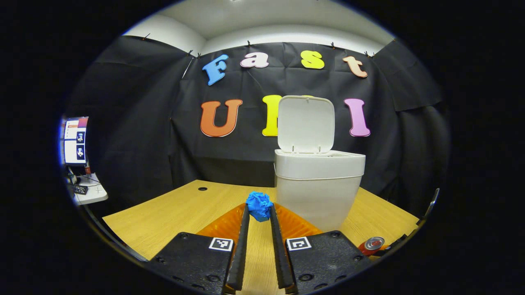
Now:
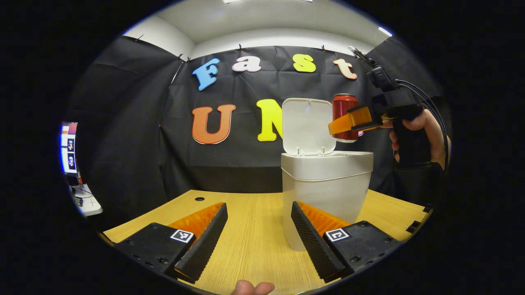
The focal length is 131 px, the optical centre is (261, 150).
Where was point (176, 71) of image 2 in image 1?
[186, 67]
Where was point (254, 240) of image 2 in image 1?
hidden
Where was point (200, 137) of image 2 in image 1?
[207, 130]
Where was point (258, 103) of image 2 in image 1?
[264, 98]
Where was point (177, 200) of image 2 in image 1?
[181, 189]
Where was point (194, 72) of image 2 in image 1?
[204, 67]
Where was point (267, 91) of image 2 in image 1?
[273, 87]
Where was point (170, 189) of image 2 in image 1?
[176, 178]
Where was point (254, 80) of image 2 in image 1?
[261, 76]
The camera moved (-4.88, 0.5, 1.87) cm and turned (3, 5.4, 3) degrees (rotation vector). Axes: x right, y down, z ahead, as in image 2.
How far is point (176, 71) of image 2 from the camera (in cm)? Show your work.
Match in image 1: (186, 67)
Lens distortion: too large to triangulate
Estimated depth: about 70.6 cm
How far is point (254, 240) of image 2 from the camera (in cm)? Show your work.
Match in image 1: hidden, so can't triangulate
Estimated depth: about 27.4 cm
